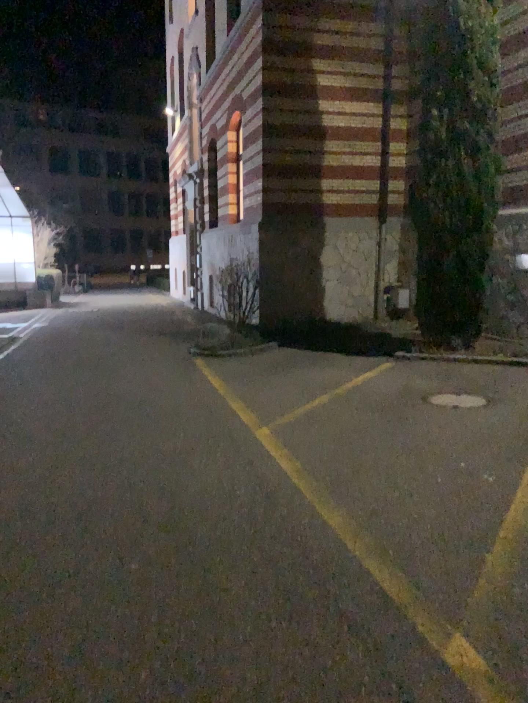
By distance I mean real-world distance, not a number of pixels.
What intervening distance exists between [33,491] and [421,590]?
8.71ft

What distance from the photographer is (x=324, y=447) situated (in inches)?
188

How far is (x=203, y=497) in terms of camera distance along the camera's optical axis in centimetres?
386

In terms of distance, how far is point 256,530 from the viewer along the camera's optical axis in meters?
3.38

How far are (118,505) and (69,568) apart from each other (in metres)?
0.78

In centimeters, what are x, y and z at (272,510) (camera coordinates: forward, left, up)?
(363, -6, -104)

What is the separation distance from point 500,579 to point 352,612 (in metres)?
0.77

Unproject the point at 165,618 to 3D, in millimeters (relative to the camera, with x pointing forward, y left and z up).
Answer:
(2557, 427, -1198)

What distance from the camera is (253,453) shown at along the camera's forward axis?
15.4 feet

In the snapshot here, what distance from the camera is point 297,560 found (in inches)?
119

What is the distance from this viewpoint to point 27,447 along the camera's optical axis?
16.1 ft

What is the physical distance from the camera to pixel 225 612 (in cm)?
258

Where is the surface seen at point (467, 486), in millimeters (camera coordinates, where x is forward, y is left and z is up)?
(3900, -1362, -949)

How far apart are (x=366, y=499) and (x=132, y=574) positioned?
1.56 m

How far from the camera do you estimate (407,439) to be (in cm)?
492

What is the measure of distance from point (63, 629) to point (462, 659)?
1.63m

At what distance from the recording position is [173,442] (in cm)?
497
